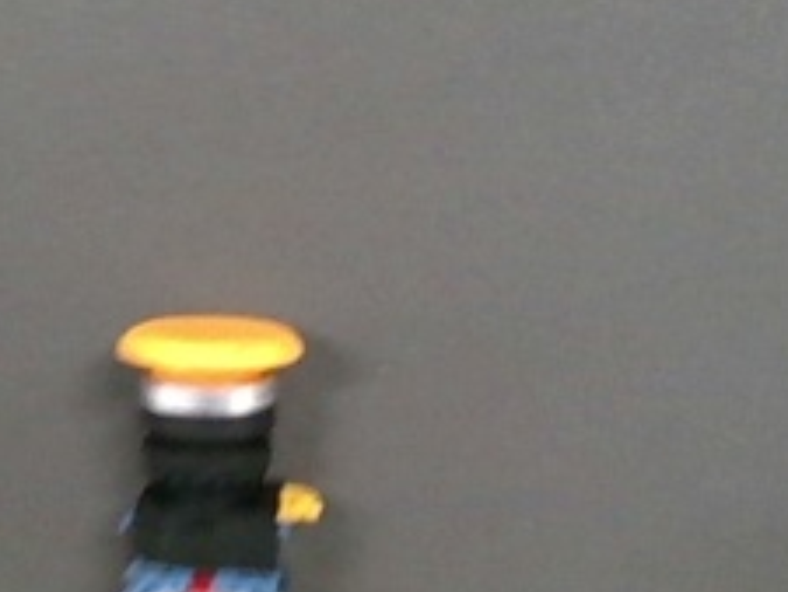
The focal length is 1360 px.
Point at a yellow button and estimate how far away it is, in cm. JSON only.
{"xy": [211, 488], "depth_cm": 29.3}
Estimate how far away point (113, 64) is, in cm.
30.5
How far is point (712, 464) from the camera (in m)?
0.311
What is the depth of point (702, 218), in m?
0.304
